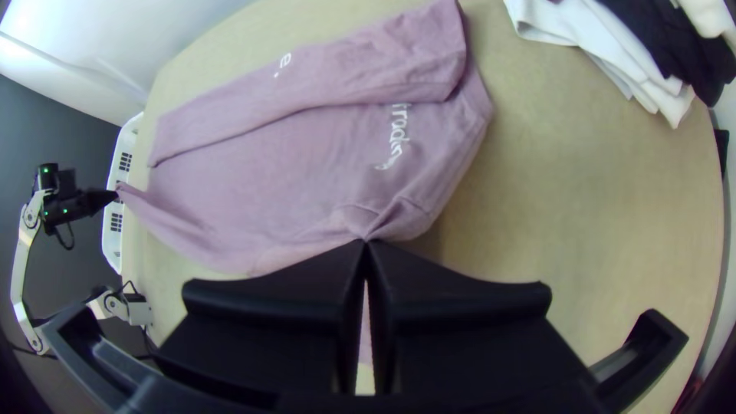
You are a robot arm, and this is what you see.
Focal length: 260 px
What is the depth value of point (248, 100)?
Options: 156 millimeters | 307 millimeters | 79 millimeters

307 millimeters

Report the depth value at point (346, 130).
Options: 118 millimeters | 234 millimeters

234 millimeters

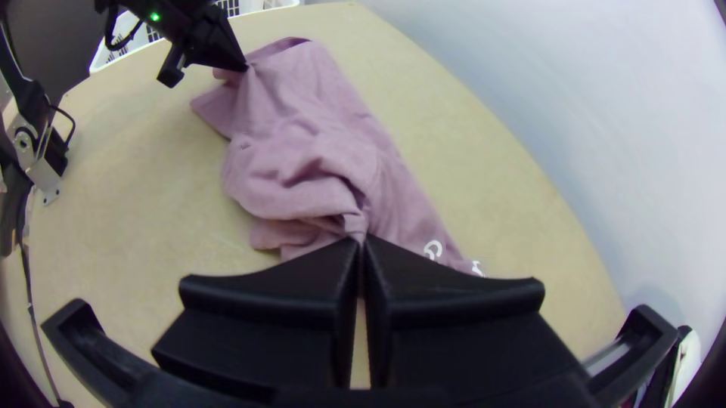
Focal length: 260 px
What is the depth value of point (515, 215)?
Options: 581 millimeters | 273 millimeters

273 millimeters

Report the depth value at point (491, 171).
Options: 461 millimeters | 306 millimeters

306 millimeters

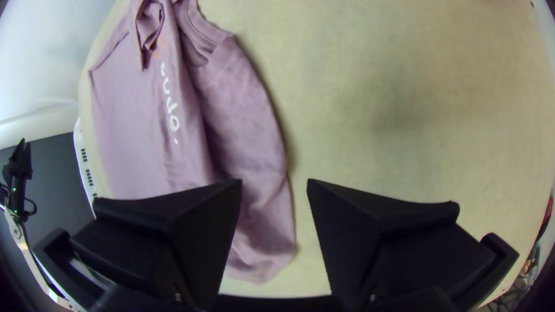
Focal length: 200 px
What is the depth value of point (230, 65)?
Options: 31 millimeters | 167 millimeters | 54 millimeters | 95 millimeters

167 millimeters

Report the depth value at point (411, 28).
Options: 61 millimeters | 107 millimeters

107 millimeters

